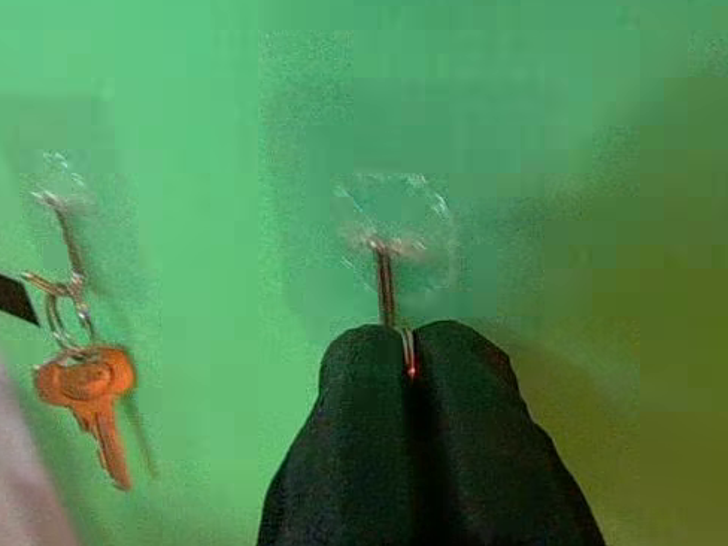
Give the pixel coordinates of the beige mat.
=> This photo doesn't show any beige mat.
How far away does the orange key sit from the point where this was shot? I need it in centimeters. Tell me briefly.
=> About 17 cm from the camera.
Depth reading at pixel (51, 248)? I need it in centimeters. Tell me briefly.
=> 19 cm or so.
